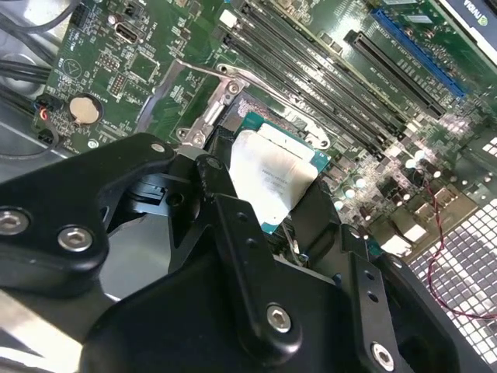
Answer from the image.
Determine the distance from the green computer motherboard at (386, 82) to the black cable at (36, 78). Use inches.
I get 10.0 inches.

